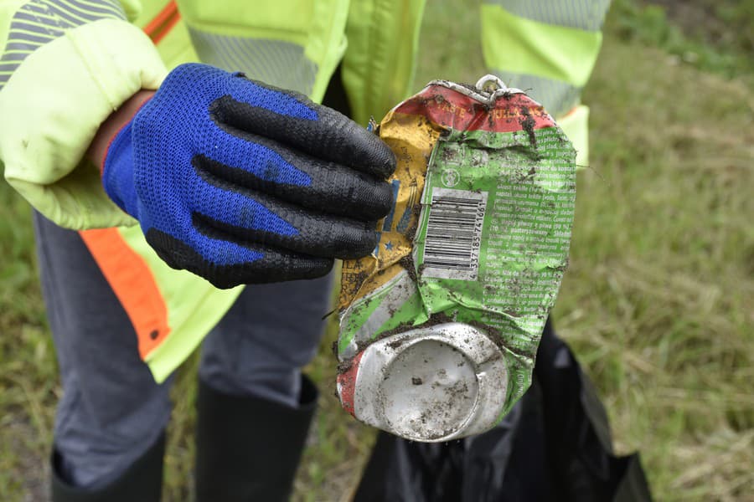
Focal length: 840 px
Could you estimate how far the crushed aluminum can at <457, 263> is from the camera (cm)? 34.9cm.
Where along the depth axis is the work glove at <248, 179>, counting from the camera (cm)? 33.4cm.
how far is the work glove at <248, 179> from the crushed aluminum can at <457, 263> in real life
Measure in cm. 9.3cm.
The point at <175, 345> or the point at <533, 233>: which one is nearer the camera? The point at <533, 233>.
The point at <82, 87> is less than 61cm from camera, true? Yes.
